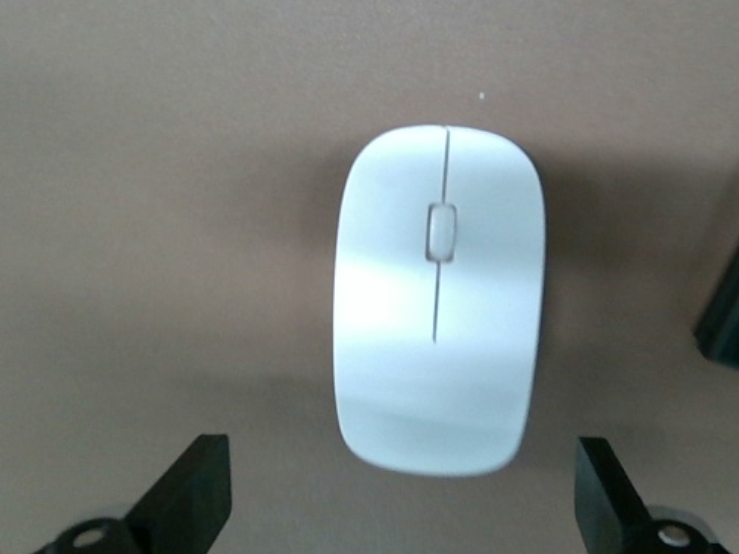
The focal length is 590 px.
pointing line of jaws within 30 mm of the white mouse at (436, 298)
no

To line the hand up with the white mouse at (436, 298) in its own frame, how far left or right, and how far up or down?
9 mm right and 42 mm up

